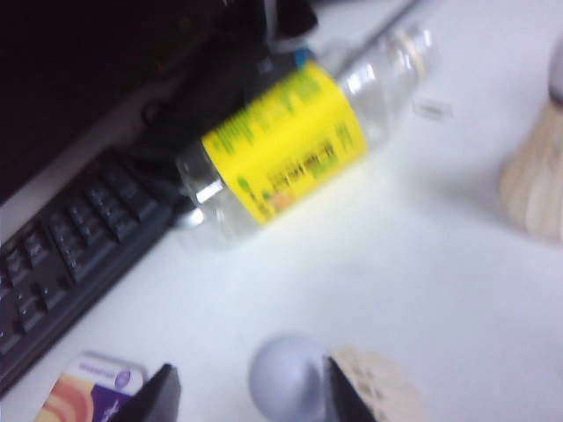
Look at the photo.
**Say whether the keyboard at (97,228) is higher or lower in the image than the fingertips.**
higher

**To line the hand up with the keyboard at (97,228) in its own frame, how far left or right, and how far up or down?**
left: 132 mm, then down: 72 mm

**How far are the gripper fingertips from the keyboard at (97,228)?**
237 mm

